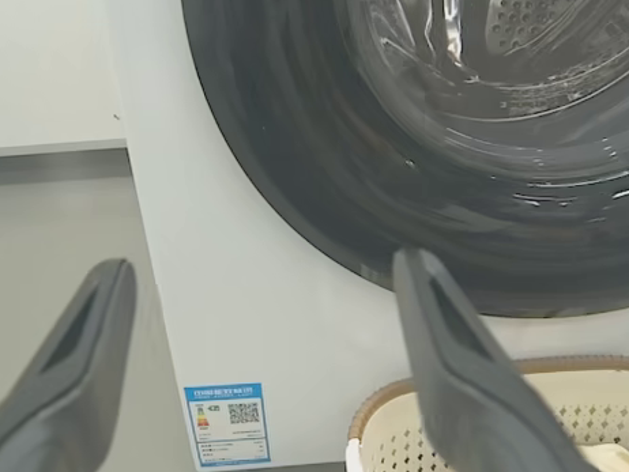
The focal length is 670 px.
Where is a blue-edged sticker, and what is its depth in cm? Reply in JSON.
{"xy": [229, 425], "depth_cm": 58.4}
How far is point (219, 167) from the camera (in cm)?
46.1
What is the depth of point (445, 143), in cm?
46.6
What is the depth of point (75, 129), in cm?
113.4
